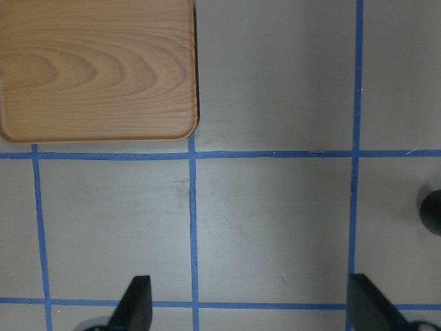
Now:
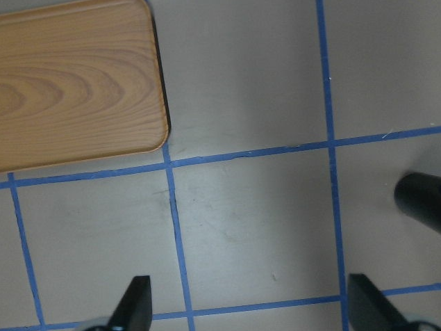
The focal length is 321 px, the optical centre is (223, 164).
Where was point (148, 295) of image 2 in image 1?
on the gripper
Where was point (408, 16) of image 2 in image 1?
out of view
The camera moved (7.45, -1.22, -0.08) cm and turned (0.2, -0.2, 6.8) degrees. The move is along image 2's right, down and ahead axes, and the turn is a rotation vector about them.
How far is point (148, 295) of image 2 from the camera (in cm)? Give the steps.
Match in image 1: it moves with the camera, so can't triangulate
Depth ≈ 14.2 cm
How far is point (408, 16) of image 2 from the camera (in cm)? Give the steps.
Match in image 1: out of view, so can't triangulate
Depth ≈ 44.6 cm
